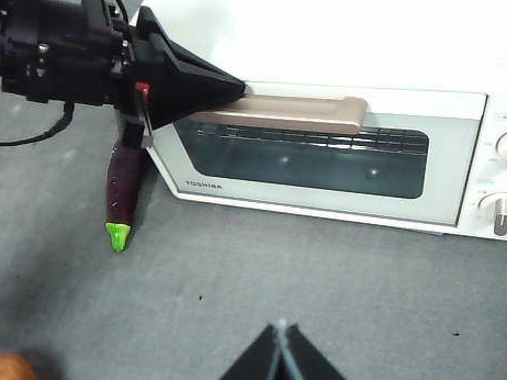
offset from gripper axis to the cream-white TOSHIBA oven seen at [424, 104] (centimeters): 9.7 right, then 3.5 up
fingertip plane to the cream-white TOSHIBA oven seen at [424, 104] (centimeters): 25.5
